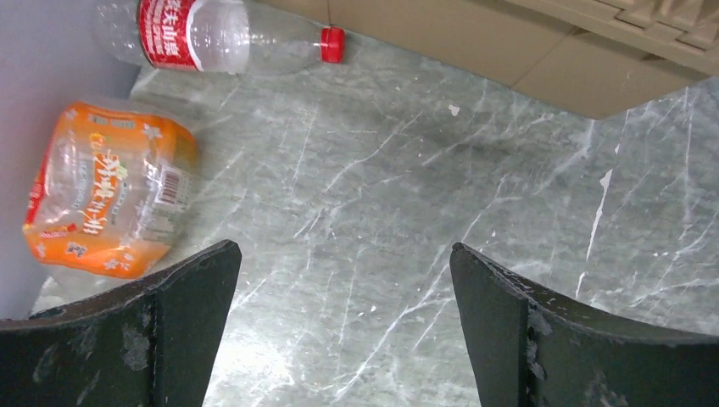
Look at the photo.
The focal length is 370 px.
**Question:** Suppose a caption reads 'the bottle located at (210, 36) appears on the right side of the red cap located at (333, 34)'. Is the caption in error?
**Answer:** Yes

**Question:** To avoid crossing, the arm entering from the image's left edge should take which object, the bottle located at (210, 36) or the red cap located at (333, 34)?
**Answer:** The bottle

